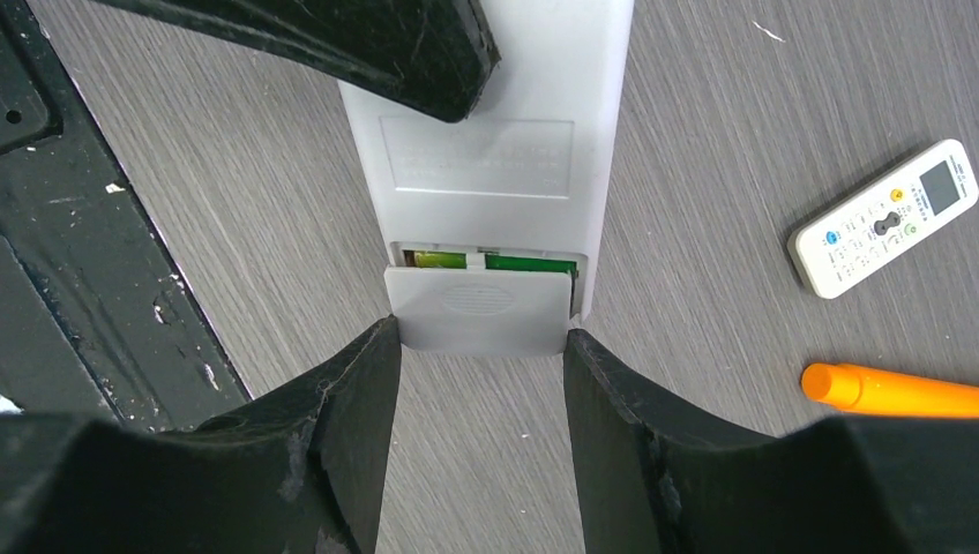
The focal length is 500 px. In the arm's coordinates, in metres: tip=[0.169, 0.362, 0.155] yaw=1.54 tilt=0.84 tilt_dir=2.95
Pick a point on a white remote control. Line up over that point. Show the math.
White remote control: pixel (919, 196)
Spot straight below the gripper: (482, 334)
Error right in the picture ≈ 0.300 m
Error up in the picture ≈ 0.061 m
Picture right, in the arm's axes = (cos(yaw), sin(yaw)) = (cos(1.54), sin(1.54)) = (0.031, 1.000)
Picture up, in the arm's axes = (-sin(yaw), cos(yaw)) = (-1.000, 0.031)
Move = error right · picture right + error up · picture up = 0.300 · (0.031, 1.000) + 0.061 · (-1.000, 0.031) = (-0.052, 0.302) m
Target = tip + move = (0.169, 0.362) + (-0.052, 0.302) = (0.117, 0.664) m
Distance to move = √((-0.052)² + 0.302²) = 0.306 m
Lined up before moving (within 0.02 m)? 0.306 ≥ 0.02, so no
